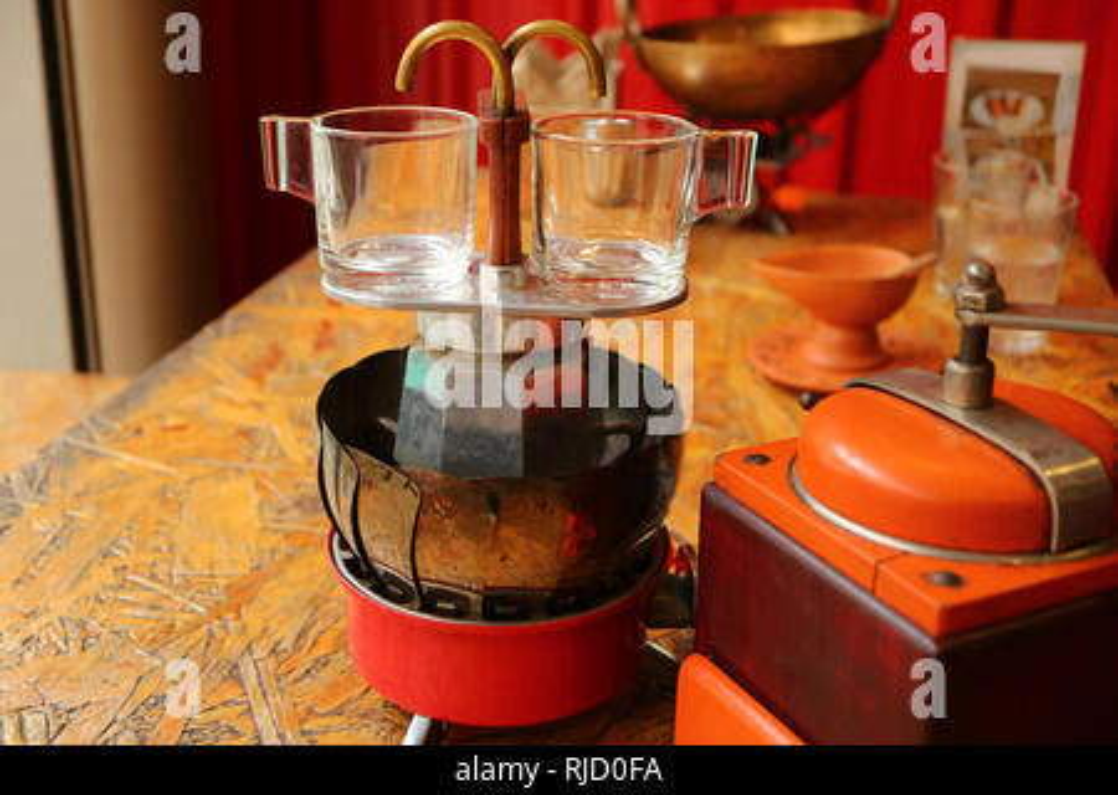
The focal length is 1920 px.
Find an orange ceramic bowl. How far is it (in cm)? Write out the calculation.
Pixel: (843, 281)
Endpoints: (754, 269), (915, 286)
Span in the image = √((915 − 754)² + (286 − 269)²) = 162 px
Real span ≈ 9.2 cm
Depth = focal length × real span ÷ span in the image = 1920 × 9.2 ÷ 162 = 109.0 cm
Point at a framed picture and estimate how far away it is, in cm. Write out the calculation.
Pixel: (1014, 100)
Endpoints: (947, 90), (1077, 110)
Span in the image = √((1077 − 947)² + (110 − 90)²) = 132 px
Real span ≈ 9.6 cm
Depth = focal length × real span ÷ span in the image = 1920 × 9.6 ÷ 132 = 139.6 cm
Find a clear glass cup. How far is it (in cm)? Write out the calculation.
Pixel: (627, 199)
Endpoints: (532, 249), (754, 135)
Span in the image = √((754 − 532)² + (249 − 135)²) = 250 px
Real span ≈ 8.9 cm
Depth = focal length × real span ÷ span in the image = 1920 × 8.9 ÷ 250 = 68.4 cm
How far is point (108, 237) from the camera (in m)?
1.834
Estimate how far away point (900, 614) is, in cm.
60.5
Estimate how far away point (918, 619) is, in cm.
60.0
